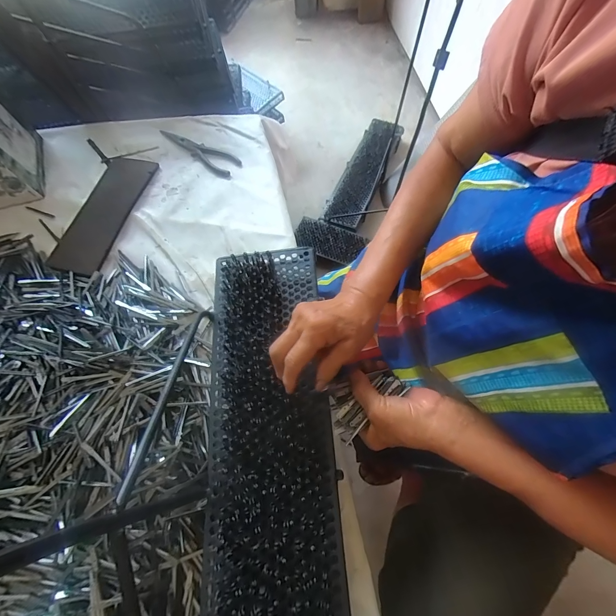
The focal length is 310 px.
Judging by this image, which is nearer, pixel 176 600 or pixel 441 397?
pixel 441 397

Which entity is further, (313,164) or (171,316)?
(313,164)

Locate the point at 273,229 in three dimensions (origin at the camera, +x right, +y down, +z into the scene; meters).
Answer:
(-0.058, -0.142, 0.565)

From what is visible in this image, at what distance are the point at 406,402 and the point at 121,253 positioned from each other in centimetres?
52.1

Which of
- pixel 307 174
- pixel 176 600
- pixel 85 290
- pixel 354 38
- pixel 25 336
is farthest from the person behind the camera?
pixel 354 38

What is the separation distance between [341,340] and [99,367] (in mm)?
341

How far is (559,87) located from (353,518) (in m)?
0.450

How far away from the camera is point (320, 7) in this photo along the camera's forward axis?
178.8 centimetres

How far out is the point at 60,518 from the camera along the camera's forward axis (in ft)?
1.237

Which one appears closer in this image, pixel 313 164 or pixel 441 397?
pixel 441 397

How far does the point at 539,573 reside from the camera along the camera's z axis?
0.331 meters

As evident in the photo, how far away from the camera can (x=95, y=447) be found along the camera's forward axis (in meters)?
0.404

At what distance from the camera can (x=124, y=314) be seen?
0.494 meters

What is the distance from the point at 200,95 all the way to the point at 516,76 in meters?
0.750

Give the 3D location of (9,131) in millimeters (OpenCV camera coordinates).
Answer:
(-528, -314, 590)

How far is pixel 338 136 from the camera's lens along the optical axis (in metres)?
1.489

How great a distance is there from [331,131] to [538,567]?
162.9 cm

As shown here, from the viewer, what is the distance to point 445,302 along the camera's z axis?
0.923 feet

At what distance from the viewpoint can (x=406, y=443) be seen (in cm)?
29.9

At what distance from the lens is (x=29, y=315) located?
1.642 ft

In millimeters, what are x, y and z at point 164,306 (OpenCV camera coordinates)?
(-223, -3, 503)

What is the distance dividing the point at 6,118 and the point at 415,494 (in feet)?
3.142

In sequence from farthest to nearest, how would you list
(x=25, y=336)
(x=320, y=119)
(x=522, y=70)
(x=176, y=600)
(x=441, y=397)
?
(x=320, y=119) > (x=25, y=336) > (x=176, y=600) > (x=441, y=397) > (x=522, y=70)
